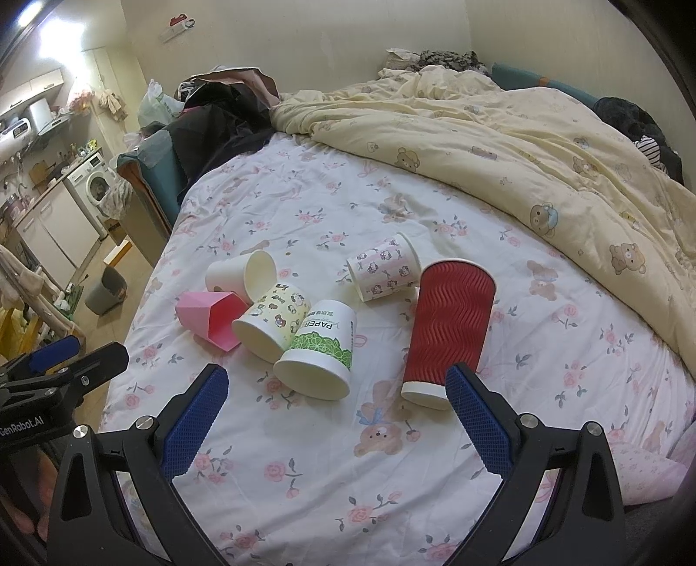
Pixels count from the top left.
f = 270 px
Tell me the width of the green-printed paper cup located at (320, 353) in the real world.
Options: 5.8 cm | 12.5 cm
5.8 cm
the depth at the yellow bear-print duvet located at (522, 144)?
Options: 78.6 cm | 147.0 cm | 22.5 cm | 42.0 cm
42.0 cm
I'm curious how long the green-printed paper cup located at (320, 353) is.
Options: 9.7 cm | 19.6 cm | 39.6 cm | 80.1 cm
9.7 cm
Before I do anything, I need to know how wide the pink patterned cup located at (385, 266) is.
Options: 12.7 cm | 7.5 cm
7.5 cm
The yellow cartoon cup located at (272, 322) vs the plain white cup located at (239, 274), which is nearer the lens?
Options: the plain white cup | the yellow cartoon cup
the yellow cartoon cup
Which has the larger distance to the camera, the tall red ribbed cup located at (448, 331) or the pink faceted cup located at (209, 315)?
Options: the pink faceted cup | the tall red ribbed cup
the pink faceted cup
